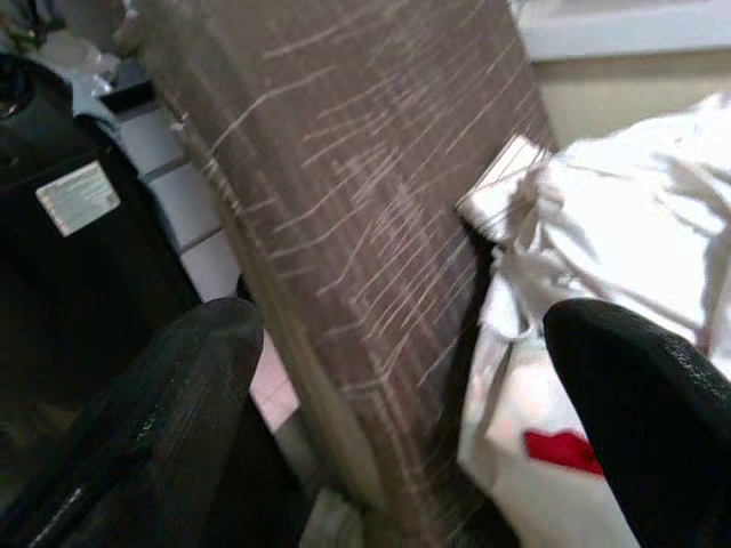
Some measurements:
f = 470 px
From this photo, how wide is the white label seen at x=78, y=195?
A: 6.3 cm
B: 3.4 cm
C: 11.8 cm
Answer: A
